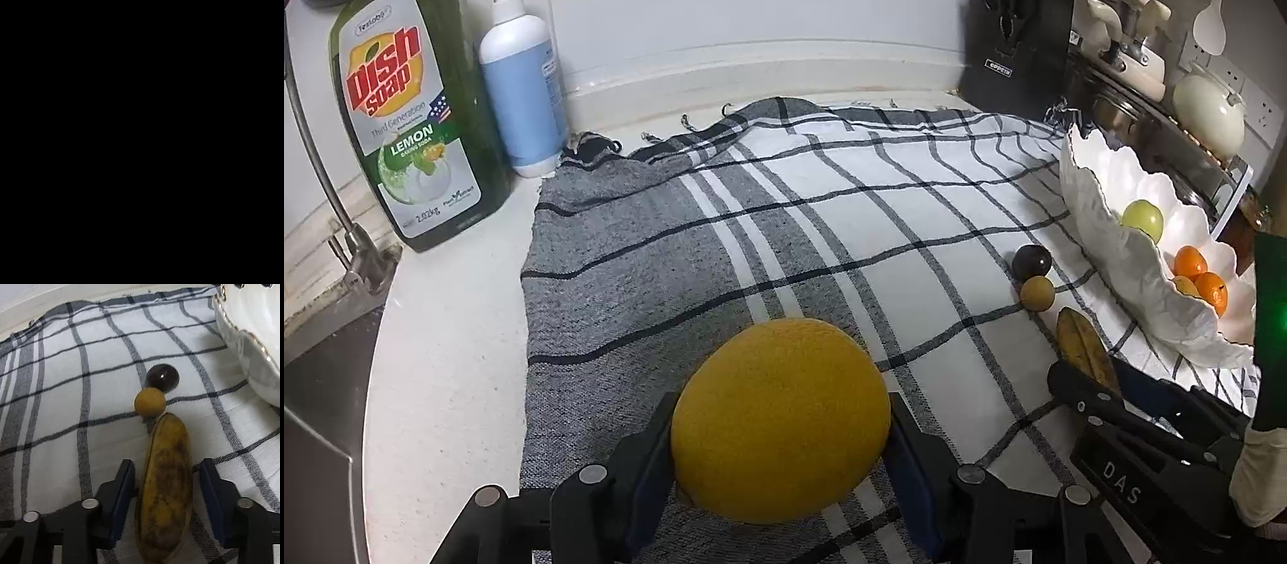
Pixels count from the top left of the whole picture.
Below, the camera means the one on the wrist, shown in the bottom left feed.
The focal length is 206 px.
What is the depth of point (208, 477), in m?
0.099
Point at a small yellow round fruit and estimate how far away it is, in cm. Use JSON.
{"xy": [149, 403], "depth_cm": 14.5}
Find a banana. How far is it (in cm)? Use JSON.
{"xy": [165, 491], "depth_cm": 9.6}
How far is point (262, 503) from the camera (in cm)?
11.1
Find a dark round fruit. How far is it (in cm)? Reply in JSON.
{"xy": [163, 378], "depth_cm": 15.9}
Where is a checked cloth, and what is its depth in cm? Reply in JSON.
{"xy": [84, 368], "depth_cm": 19.9}
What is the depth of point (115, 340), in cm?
23.1
